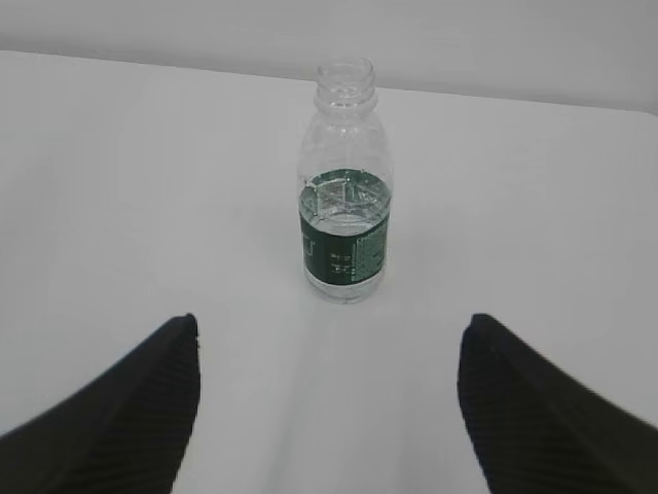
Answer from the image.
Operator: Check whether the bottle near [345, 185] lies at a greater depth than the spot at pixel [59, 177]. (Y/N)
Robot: N
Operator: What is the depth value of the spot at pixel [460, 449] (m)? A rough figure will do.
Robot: Around 0.31 meters
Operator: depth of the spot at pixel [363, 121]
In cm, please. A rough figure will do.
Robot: Around 28 centimeters
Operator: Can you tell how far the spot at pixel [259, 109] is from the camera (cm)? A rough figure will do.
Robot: Around 53 centimeters
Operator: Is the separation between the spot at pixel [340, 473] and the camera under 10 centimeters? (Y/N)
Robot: N
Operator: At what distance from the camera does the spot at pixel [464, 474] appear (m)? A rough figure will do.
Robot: Around 0.30 meters
